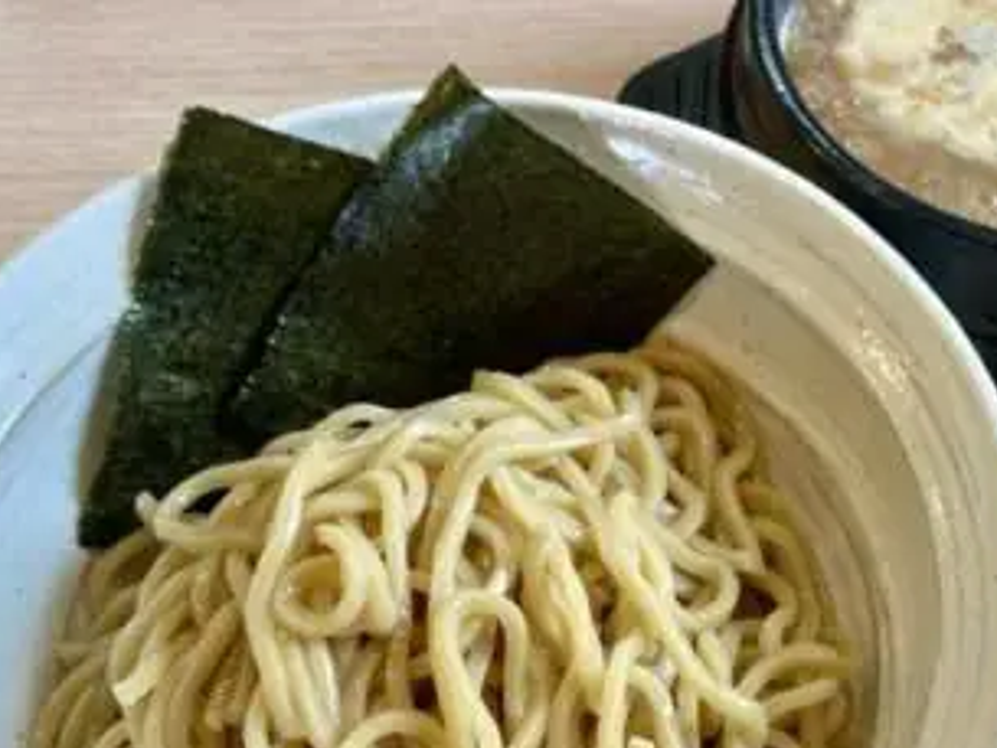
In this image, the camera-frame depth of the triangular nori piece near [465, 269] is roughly 56.8 centimeters.
